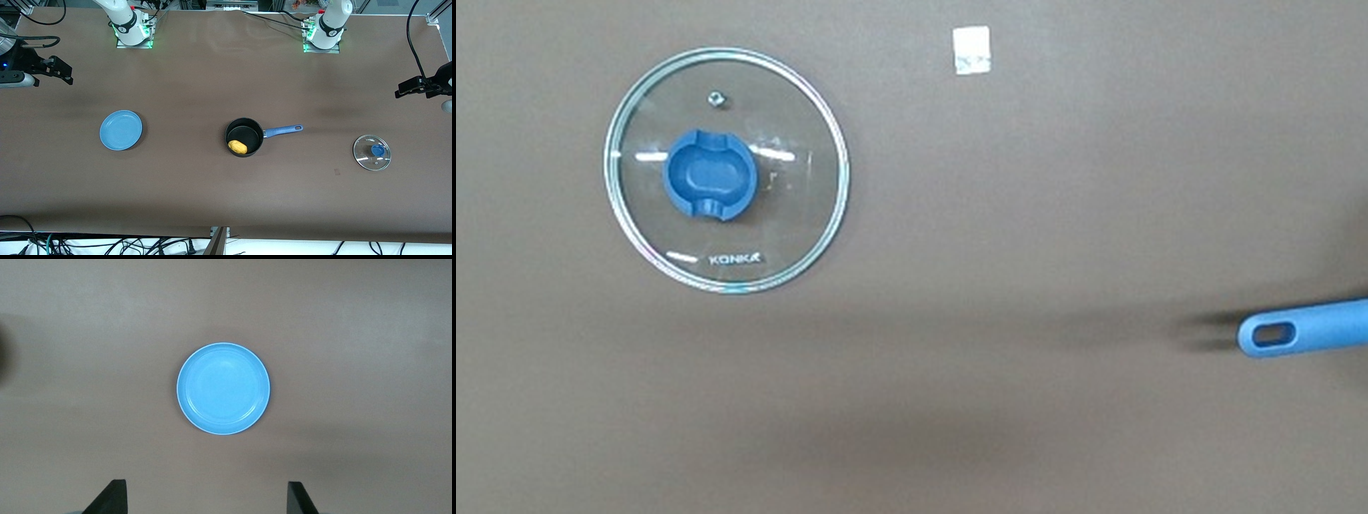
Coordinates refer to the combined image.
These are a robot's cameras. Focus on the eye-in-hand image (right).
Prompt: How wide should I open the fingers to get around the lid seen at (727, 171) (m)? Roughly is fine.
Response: 0.17 metres

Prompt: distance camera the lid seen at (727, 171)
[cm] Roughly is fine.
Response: 52 centimetres

